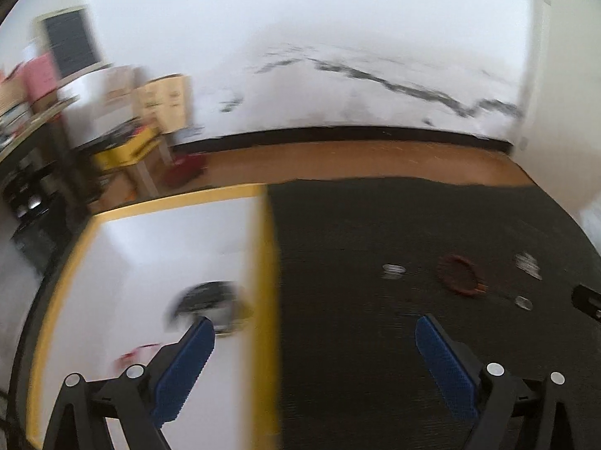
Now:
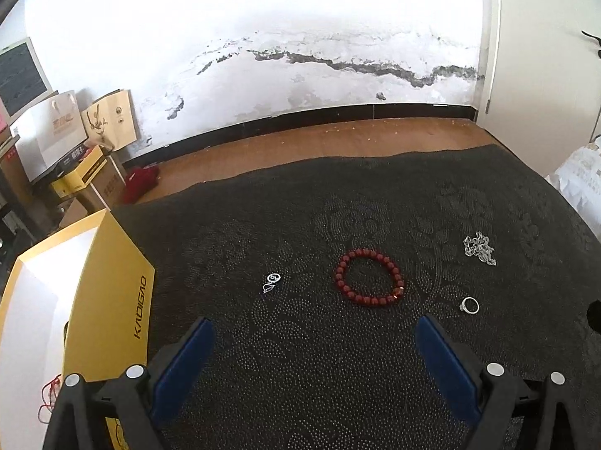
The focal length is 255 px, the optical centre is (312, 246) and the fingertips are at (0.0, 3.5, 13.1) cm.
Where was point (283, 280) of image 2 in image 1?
[397, 270]
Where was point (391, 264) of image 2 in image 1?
[474, 268]
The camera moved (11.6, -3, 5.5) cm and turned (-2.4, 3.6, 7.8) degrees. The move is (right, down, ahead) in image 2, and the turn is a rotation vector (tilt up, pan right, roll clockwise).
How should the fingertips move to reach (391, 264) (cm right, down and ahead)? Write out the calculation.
Same point in image 1: (474, 268)
Lens distortion: too large to triangulate
Depth by eye: about 24.4 cm
Right of the camera: about 7.8 cm
Down from the camera: about 1.8 cm
From the fingertips = (right, down, depth) - fingertips = (7.8, 1.8, 24.4) - (0.0, 3.5, 13.1) = (7.8, -1.7, 11.3) cm
Is that point where the fingertips would close? no
